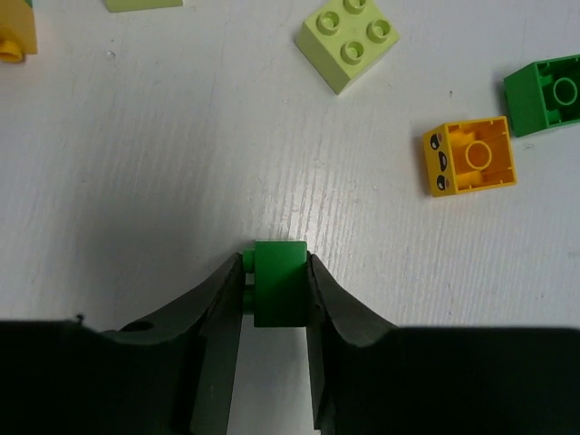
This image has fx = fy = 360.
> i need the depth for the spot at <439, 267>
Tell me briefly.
Depth: 177mm.
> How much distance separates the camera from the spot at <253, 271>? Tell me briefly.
Close to 138mm.
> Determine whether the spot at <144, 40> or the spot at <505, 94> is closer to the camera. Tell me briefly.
Closer: the spot at <144, 40>
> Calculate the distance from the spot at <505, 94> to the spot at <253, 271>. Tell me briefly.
~161mm
